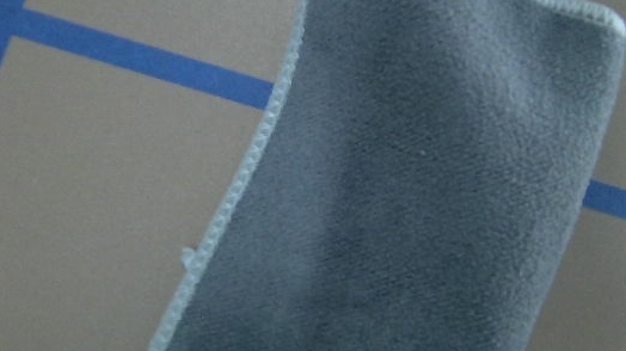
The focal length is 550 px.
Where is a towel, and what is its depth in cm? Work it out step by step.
Position in the image: (405, 262)
Endpoints: (225, 197), (532, 330)
Size in pixels = √((532 - 225)² + (330 - 197)²) = 335 px
Real size ≈ 10.6 cm
Depth = focal length · real size / size in pixels = 550 · 10.6 / 335 = 17.4 cm
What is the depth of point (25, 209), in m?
0.175
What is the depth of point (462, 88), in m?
0.174
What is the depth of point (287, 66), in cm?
18.4
